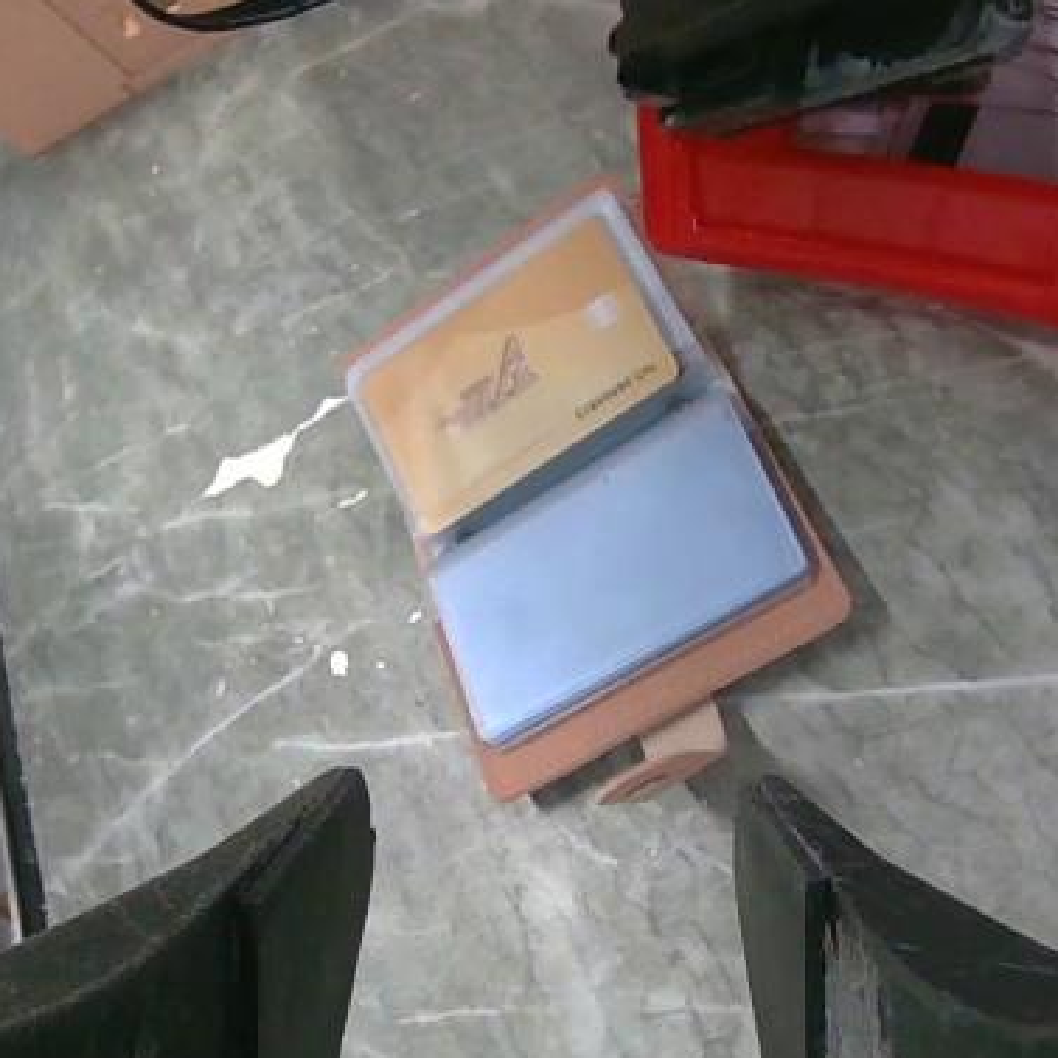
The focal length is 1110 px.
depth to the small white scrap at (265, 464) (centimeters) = 36.6
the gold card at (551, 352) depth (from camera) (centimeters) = 30.4
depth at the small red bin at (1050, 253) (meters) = 0.230
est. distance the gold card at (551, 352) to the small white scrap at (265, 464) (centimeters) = 11.7
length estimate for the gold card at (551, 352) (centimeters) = 8.5
